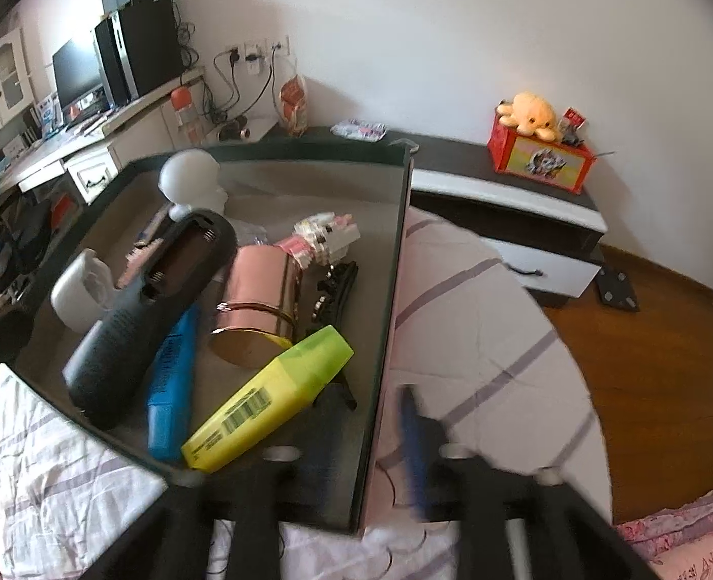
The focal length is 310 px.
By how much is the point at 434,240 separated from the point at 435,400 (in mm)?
118

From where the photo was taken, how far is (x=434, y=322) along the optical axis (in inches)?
7.08

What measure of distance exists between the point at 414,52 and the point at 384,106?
23.7 centimetres

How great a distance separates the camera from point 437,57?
2.605 feet

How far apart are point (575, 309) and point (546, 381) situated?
1.151 m

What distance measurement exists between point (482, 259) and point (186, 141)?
3.584ft

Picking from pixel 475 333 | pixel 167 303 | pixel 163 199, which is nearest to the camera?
pixel 167 303

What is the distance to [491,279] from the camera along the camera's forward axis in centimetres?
20.1

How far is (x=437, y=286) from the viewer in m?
0.196

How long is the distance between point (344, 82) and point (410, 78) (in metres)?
0.229

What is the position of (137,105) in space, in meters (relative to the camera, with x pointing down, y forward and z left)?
(-0.589, 0.668, 0.678)

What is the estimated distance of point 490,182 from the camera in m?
0.835

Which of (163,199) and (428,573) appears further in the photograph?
(163,199)

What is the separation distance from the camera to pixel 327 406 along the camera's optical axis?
98 millimetres

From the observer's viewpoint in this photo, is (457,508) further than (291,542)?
No

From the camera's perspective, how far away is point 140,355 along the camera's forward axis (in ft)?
0.463

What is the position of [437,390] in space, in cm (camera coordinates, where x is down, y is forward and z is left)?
(5.2, 15.5, -4.3)

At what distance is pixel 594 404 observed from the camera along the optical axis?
78.5 centimetres

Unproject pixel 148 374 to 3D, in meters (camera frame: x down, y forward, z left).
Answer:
(0.049, 0.158, 0.130)

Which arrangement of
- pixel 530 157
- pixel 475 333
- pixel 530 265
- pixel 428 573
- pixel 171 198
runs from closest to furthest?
pixel 428 573, pixel 475 333, pixel 171 198, pixel 530 157, pixel 530 265

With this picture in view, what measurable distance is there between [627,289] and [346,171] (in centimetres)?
152.2

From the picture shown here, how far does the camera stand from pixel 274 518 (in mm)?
53

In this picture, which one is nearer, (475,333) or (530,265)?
(475,333)
